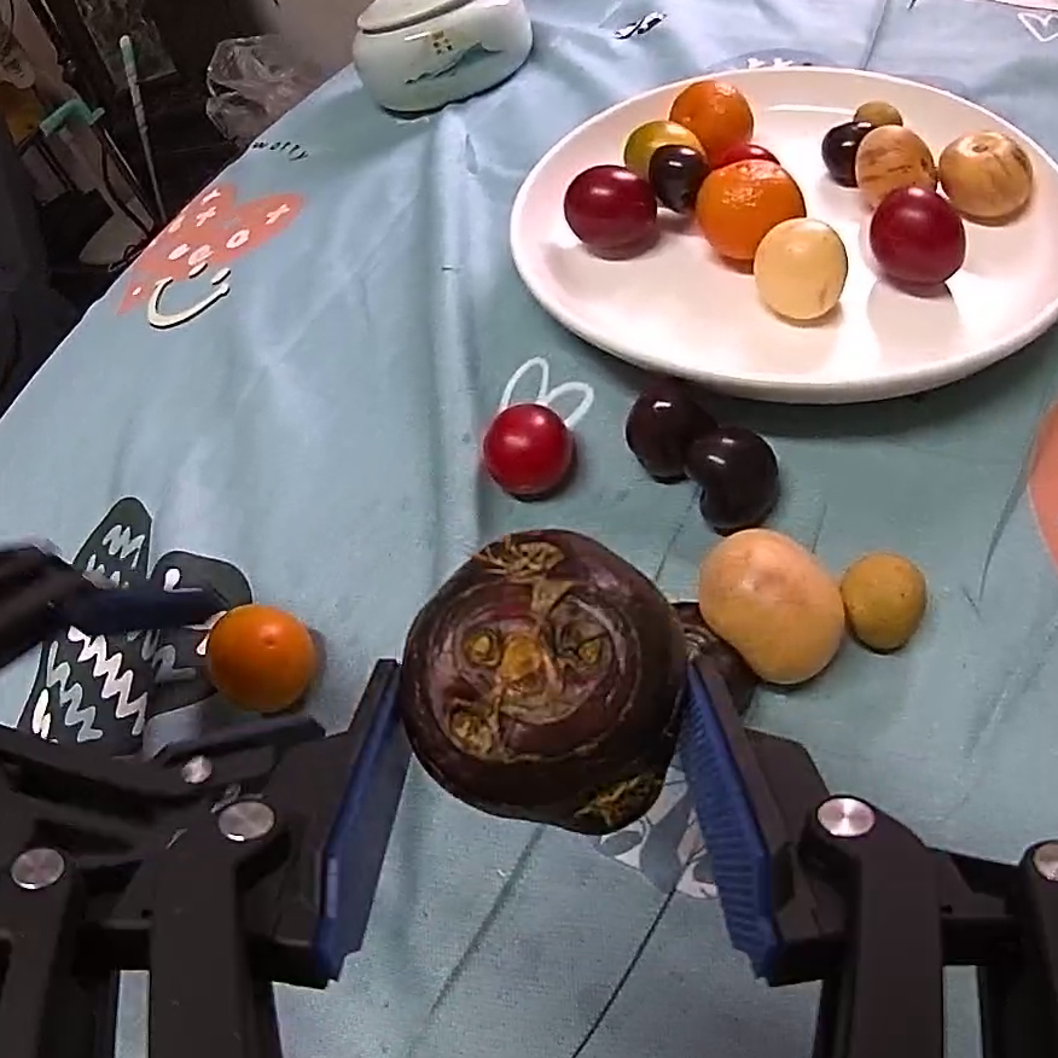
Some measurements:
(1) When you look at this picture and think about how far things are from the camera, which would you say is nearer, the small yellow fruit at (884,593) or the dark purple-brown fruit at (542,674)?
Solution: the dark purple-brown fruit
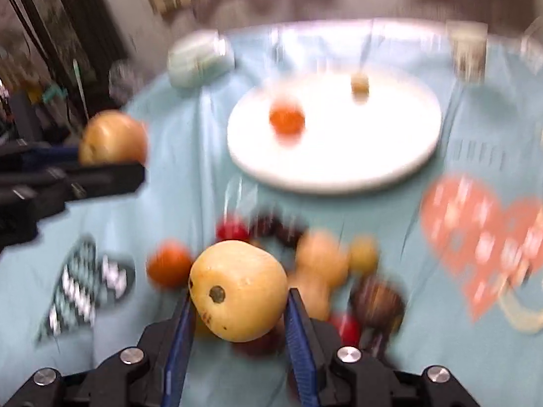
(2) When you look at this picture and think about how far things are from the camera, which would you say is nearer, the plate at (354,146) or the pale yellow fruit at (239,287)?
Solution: the pale yellow fruit
